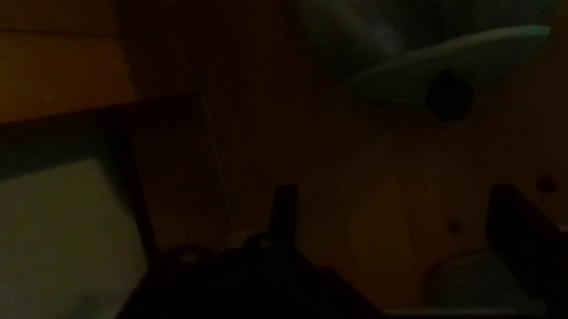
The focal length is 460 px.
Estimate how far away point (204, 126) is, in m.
0.407
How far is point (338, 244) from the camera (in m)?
0.402
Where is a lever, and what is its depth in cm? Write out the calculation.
Position in the image: (449, 96)
Edges: (436, 117), (462, 79)
Size in the image = √((462 − 436)² + (117 − 79)²) = 46 px
True size ≈ 2.1 cm
Depth = focal length × true size ÷ size in the image = 460 × 2.1 ÷ 46 = 21.0 cm
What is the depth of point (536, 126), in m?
0.350
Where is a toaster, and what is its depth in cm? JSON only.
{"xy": [409, 13], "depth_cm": 18.7}
